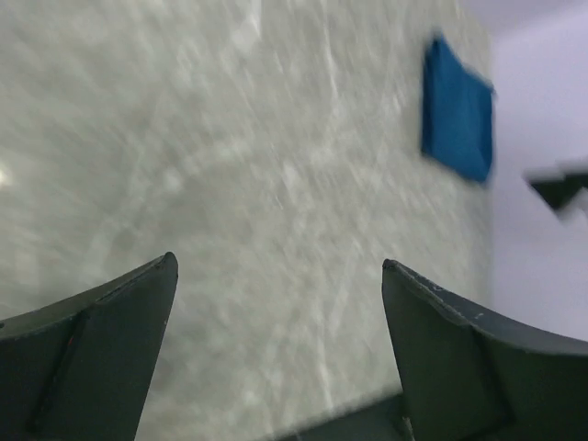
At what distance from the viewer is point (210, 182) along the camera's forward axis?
0.346 metres

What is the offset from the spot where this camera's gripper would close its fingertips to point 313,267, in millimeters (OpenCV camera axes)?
(31, 36, 283)

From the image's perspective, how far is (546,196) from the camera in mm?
498

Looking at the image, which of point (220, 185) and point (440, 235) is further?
point (440, 235)

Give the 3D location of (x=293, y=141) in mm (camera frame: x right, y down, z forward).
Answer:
(1, -93, 415)

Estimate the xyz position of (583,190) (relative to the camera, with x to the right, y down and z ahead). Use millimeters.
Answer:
(373, -41, 455)

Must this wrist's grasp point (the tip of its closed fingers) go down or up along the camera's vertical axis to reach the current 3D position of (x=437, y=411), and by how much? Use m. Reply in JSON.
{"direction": "down", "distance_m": 0.031}

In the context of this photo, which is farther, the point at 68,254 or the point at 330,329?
the point at 330,329

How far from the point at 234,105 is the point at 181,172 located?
9.3 centimetres

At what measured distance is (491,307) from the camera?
782 millimetres

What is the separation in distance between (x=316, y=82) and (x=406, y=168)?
21.5 cm

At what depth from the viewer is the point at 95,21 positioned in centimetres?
28.3

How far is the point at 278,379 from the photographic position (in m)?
0.394

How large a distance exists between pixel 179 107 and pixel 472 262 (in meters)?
0.637

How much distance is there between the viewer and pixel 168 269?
14.0cm

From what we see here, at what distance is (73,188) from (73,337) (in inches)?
9.03

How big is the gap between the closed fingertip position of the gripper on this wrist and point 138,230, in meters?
0.196

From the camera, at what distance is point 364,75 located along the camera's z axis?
1.657ft

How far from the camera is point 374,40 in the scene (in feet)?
1.718

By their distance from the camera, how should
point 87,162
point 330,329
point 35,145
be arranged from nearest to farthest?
point 35,145 → point 87,162 → point 330,329

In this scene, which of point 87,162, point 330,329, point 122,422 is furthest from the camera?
point 330,329

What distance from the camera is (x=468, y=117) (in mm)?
648

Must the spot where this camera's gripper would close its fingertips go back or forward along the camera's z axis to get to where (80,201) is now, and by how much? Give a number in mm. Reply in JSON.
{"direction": "forward", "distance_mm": 124}

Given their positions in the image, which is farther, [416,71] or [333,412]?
[416,71]

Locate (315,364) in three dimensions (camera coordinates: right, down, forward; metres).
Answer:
(0.028, 0.170, 0.431)

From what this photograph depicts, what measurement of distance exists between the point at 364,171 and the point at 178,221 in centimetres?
27.7

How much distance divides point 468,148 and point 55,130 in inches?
24.92
